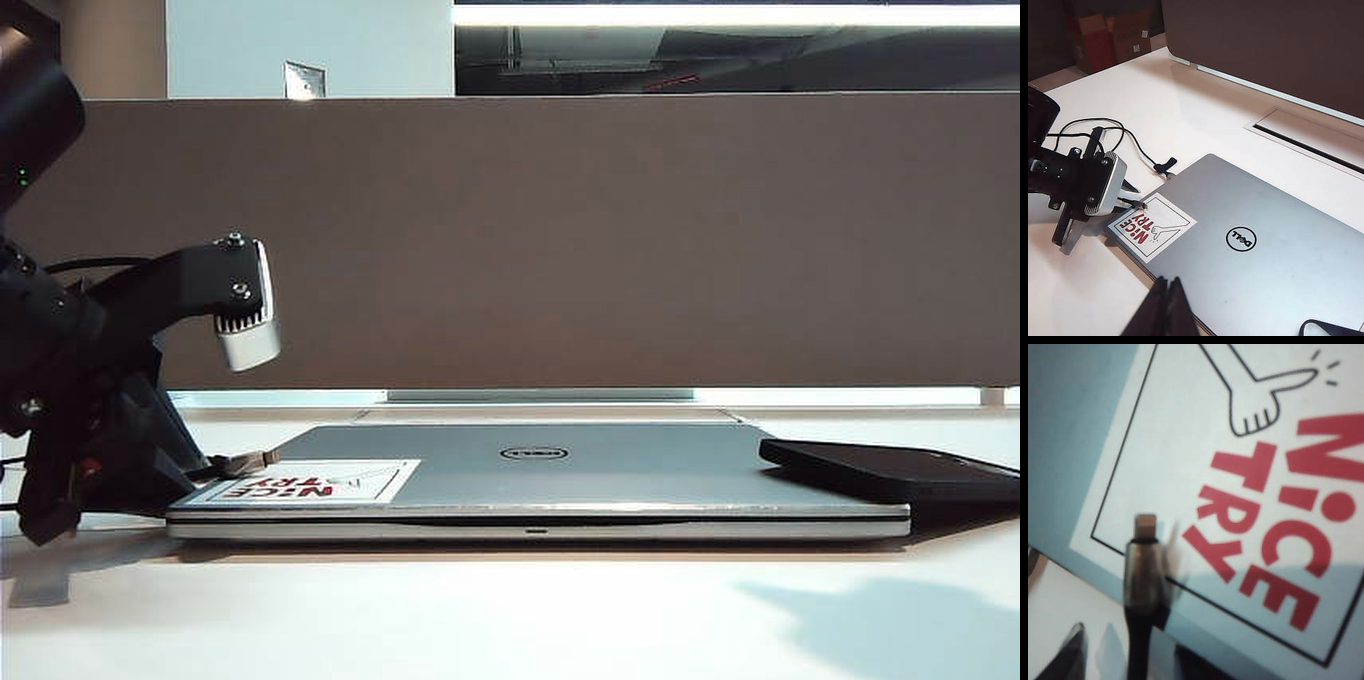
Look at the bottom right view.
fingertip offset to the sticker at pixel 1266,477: Right by 36 millimeters, up by 49 millimeters and forward by 9 millimeters.
